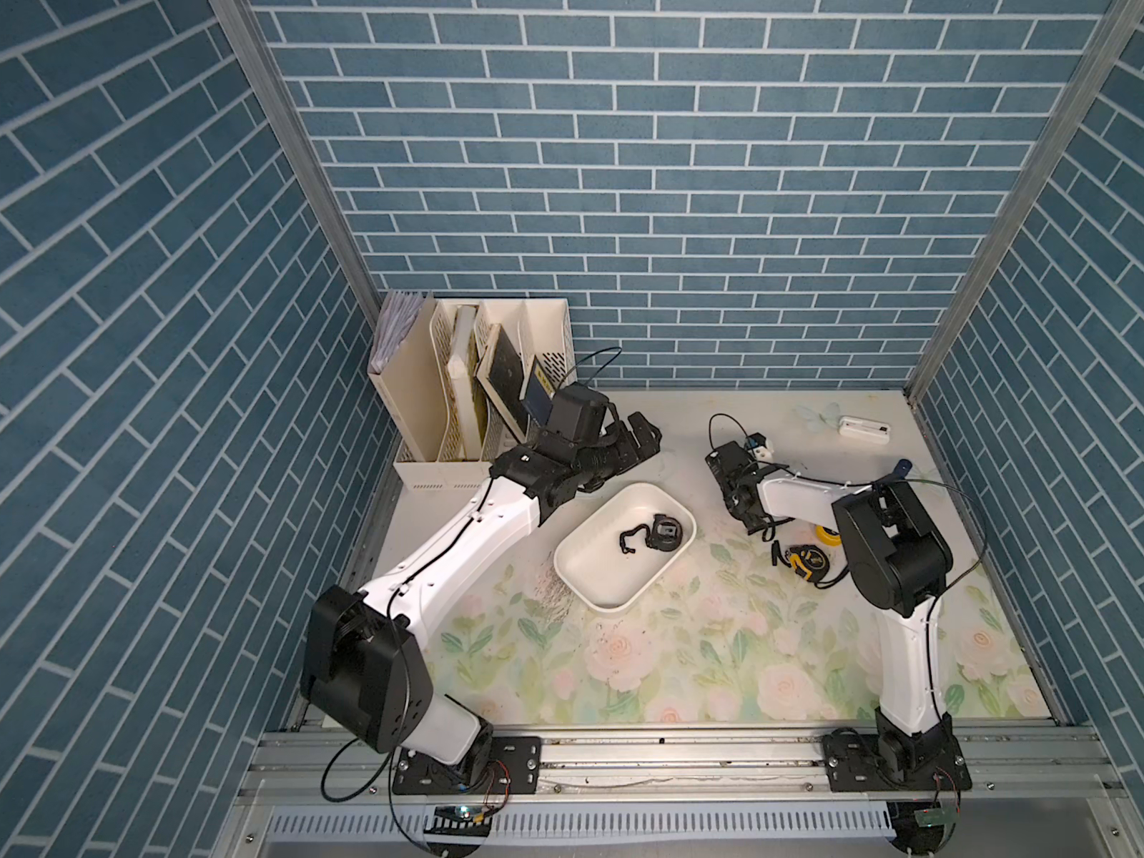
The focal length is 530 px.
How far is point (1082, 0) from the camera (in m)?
0.723
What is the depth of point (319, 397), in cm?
91.5
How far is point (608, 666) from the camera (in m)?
0.848
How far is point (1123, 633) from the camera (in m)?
0.732
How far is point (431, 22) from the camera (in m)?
0.733
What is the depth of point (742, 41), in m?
0.744
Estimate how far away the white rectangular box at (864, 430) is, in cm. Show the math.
Physical size ~ 12.1 cm
Edges: (837, 426), (892, 434)
Apparent size = sqrt((892 - 837)**2 + (434 - 426)**2) = 56 px
Depth = focal length * physical size / apparent size = 530 * 12.1 / 56 = 114.5 cm
